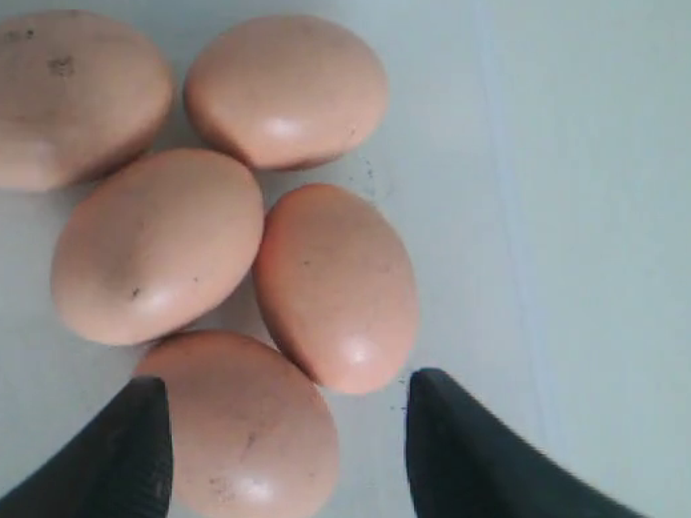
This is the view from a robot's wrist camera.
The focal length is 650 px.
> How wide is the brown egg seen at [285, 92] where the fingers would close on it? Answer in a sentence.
The brown egg seen at [285, 92] is roughly 38 mm across.
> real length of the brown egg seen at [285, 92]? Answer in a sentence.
Physically, the brown egg seen at [285, 92] is about 57 mm in length.
